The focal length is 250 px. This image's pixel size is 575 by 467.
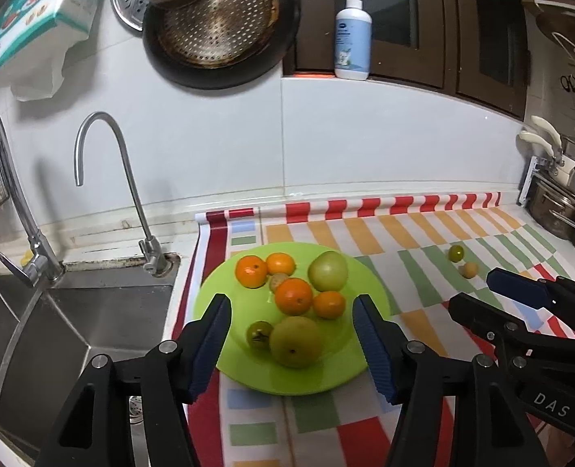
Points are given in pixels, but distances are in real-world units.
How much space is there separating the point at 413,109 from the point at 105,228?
0.626 metres

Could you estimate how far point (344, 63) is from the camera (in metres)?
0.331

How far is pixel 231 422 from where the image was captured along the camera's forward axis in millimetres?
169

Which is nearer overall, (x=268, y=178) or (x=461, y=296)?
(x=461, y=296)

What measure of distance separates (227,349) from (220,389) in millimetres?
42

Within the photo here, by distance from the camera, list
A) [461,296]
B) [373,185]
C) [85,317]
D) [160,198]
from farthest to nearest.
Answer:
1. [373,185]
2. [160,198]
3. [85,317]
4. [461,296]

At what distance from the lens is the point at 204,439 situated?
0.154 meters

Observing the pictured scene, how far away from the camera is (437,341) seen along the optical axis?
0.228m

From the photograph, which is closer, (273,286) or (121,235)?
(273,286)

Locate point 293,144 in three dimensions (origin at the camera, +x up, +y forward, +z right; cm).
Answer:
(14.5, 38.8, 0.9)

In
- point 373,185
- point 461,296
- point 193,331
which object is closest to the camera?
point 193,331

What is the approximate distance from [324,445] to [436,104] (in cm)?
54.0

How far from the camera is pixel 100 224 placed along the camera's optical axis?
1.288 ft

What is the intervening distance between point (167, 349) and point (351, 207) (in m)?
0.410

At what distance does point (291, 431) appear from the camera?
164mm

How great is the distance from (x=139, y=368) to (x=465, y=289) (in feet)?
1.255

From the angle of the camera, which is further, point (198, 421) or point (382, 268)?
point (382, 268)

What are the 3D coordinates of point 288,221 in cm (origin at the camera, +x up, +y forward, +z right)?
(2.1, 44.0, 0.2)

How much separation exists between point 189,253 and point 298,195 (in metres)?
0.211

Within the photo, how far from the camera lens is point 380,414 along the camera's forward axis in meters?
0.171

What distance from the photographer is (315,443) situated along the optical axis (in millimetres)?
154

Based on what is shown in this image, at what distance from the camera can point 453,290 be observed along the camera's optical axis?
0.948 feet

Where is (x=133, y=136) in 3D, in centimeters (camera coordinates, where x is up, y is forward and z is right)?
(16.0, 33.0, -25.3)
